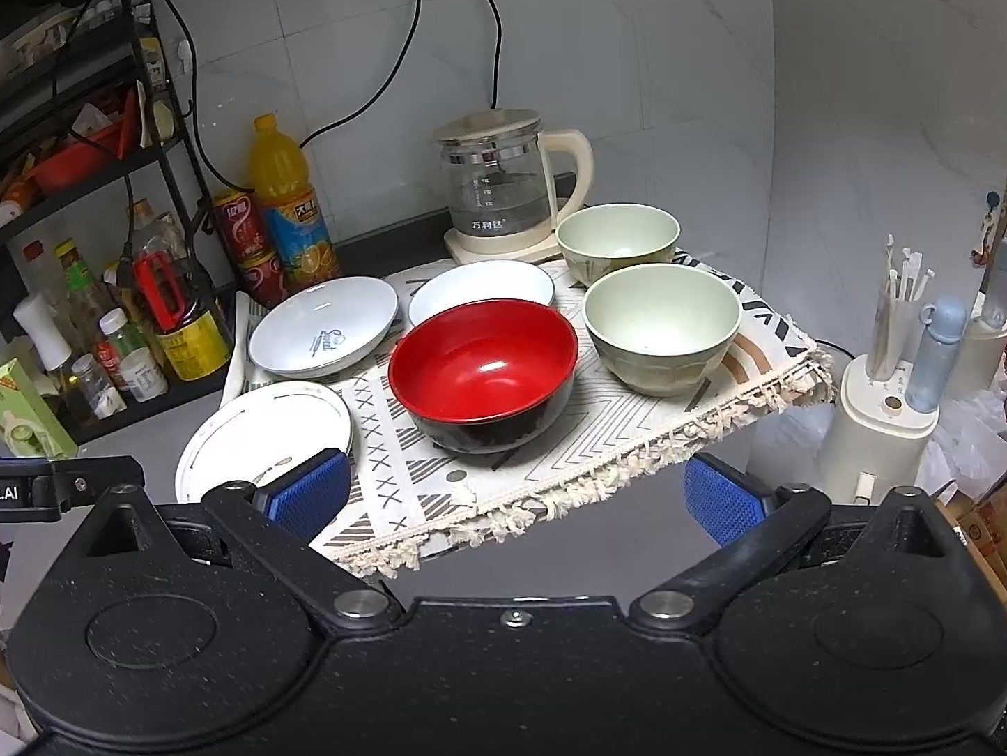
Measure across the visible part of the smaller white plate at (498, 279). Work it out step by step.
Physical span ≈ 17.7 cm
Edge pixels: (412, 298), (551, 277)
Span in pixels = √((551 − 412)² + (298 − 277)²) = 141 px
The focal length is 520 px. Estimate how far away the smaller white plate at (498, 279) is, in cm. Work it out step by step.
Depth = focal length × physical span / span in pixels = 520 × 17.7 / 141 = 65.3 cm
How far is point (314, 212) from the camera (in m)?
0.693
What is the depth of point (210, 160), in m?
0.651
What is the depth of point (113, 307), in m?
0.566
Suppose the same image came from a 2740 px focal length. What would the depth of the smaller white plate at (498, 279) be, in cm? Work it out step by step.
Depth = focal length × physical span / span in pixels = 2740 × 17.7 / 141 = 344.0 cm
